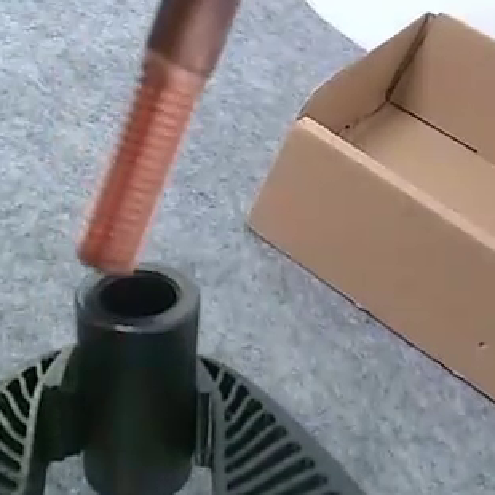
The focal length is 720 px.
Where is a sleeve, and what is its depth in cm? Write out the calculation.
Location: (134, 401)
Endpoints: (65, 373), (196, 394)
Span in the image = sqrt((196 - 65)**2 + (394 - 373)**2) = 133 px
Actual span ~ 2.1 cm
Distance from the camera = focal length * actual span / span in the image = 720 * 2.1 / 133 = 11.4 cm
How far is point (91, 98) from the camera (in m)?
0.389
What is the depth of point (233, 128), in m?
0.407
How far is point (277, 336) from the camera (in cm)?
31.2
